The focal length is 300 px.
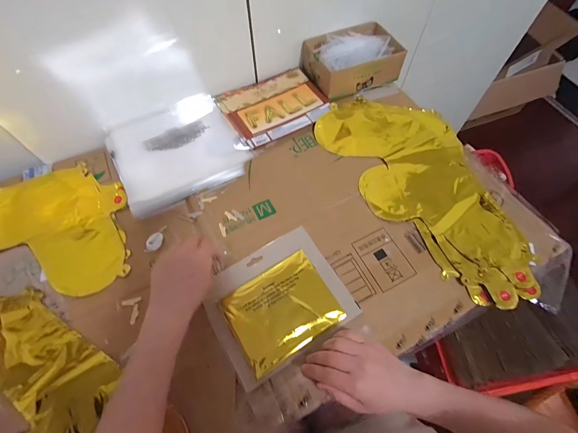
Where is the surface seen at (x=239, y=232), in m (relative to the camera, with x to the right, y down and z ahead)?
(-0.083, 0.027, 0.505)

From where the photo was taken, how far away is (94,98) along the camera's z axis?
0.553 m

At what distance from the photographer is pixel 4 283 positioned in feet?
1.517

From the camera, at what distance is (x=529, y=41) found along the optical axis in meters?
1.389

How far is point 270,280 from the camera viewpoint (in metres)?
0.457

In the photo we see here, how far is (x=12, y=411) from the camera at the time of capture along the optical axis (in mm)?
381

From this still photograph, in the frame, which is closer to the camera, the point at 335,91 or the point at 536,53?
the point at 335,91

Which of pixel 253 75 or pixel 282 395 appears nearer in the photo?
pixel 282 395

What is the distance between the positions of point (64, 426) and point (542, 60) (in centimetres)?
234.3

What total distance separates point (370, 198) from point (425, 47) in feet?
3.433

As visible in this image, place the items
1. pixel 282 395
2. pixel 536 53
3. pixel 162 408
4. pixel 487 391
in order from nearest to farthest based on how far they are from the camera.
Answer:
pixel 162 408 < pixel 282 395 < pixel 487 391 < pixel 536 53

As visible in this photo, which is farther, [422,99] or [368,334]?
[422,99]

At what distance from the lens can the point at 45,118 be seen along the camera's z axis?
1.741 feet

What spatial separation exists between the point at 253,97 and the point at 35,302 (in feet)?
1.741

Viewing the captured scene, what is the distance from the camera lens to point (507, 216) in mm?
525

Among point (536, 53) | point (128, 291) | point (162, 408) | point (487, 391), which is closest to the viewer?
point (162, 408)

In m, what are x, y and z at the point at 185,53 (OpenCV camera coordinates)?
(-0.201, -0.319, 0.586)

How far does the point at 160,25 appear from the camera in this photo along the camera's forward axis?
1.793 feet

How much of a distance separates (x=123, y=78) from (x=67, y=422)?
55.2cm

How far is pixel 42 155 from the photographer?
0.561 meters

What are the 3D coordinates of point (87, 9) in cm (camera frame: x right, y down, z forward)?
(-32.6, -33.5, 48.8)

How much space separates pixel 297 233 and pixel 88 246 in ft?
1.119

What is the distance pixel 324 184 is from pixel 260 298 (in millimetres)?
231
